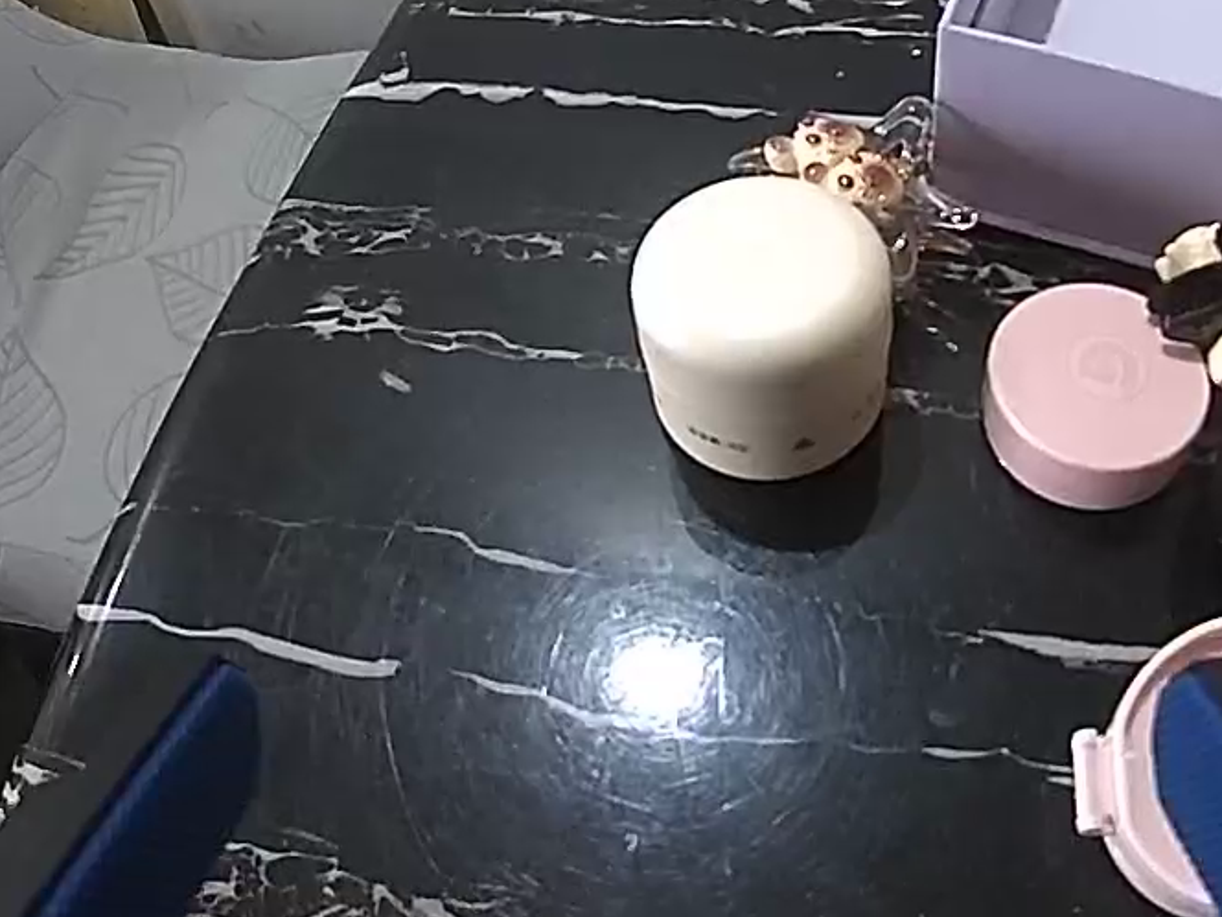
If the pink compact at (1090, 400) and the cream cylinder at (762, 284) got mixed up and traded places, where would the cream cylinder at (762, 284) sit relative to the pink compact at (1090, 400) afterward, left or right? Right.
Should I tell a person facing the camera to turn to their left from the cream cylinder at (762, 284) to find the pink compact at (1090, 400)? Yes.
